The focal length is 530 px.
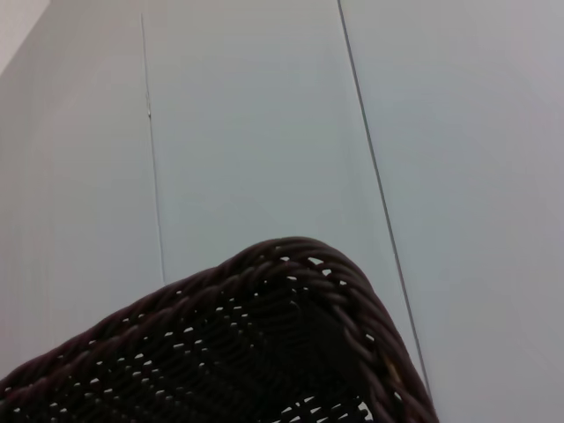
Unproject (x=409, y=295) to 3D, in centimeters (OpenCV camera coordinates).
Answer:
(11.1, 7.6, 49.1)

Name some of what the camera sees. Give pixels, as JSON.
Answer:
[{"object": "brown basket", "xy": [291, 345]}]

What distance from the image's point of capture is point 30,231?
109.2 cm

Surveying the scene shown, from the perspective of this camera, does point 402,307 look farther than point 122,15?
No

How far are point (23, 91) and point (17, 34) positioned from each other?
0.194 meters

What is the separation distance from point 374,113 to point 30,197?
84.5 cm

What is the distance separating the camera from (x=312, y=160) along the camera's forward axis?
0.603 metres

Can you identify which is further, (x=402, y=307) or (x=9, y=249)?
(x=9, y=249)

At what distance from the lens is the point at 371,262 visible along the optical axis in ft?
1.722

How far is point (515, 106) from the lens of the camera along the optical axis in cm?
46.3

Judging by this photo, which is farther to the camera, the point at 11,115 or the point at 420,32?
the point at 11,115

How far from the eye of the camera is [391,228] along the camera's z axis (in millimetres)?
517

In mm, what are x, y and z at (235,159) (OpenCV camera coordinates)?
(-68, -69, 694)

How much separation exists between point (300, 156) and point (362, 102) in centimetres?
9.6

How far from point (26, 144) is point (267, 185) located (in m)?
0.778

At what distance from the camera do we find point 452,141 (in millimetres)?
493

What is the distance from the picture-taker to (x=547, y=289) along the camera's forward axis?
41.9 cm

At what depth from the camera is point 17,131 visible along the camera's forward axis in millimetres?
1233
